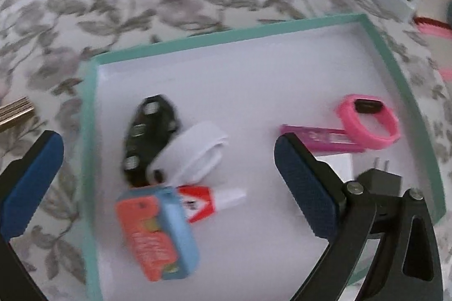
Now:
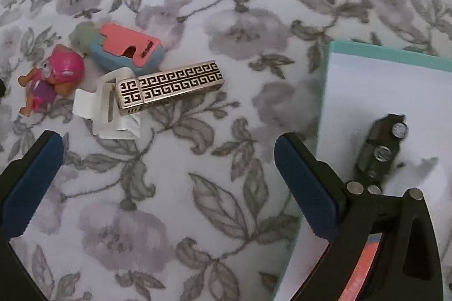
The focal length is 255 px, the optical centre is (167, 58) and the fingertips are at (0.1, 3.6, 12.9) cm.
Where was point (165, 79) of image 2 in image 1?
out of view
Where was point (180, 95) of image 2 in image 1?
[5, 125]
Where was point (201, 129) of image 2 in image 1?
[27, 145]
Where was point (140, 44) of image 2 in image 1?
out of view
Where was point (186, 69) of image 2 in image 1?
[6, 106]
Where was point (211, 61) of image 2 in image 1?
[24, 96]
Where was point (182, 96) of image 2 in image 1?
[9, 125]
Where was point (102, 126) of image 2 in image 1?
out of view
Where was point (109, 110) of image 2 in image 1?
out of view
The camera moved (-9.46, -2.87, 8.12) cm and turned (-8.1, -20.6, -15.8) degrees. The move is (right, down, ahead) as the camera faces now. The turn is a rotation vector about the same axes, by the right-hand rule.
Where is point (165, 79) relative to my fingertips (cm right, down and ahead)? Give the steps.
Same point in image 1: out of view, so can't triangulate
Depth ≈ 18.0 cm
Right of the camera = (x - centre x) * depth / focal length = (165 - 167) * 18.0 / 255 = -0.1 cm
Down from the camera = (y - centre y) * depth / focal length = (79 - 58) * 18.0 / 255 = 1.5 cm
From the fingertips = (right, down, depth) - fingertips = (-0.1, 1.5, 18.0) - (0.1, 3.6, 12.9) = (-0.2, -2.1, 5.1) cm
Between the fingers? no
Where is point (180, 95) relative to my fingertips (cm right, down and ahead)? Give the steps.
Same point in image 1: (5, 125)
Lens distortion: too large to triangulate
Depth ≈ 17.8 cm
Right of the camera = (x - centre x) * depth / focal length = (180 - 167) * 17.8 / 255 = 0.9 cm
Down from the camera = (y - centre y) * depth / focal length = (95 - 58) * 17.8 / 255 = 2.6 cm
From the fingertips = (right, down, depth) - fingertips = (0.9, 2.6, 17.8) - (0.1, 3.6, 12.9) = (0.8, -1.0, 4.9) cm
Between the fingers? no
